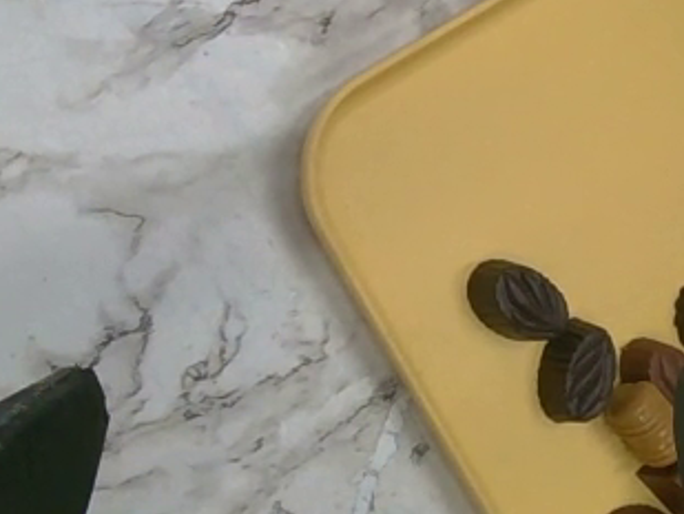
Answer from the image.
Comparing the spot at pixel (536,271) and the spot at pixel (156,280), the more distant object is the spot at pixel (536,271).
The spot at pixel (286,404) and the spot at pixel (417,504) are 6 cm apart.
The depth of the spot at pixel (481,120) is 32 cm.
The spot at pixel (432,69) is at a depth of 31 cm.
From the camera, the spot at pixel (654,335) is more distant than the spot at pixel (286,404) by 5 cm.
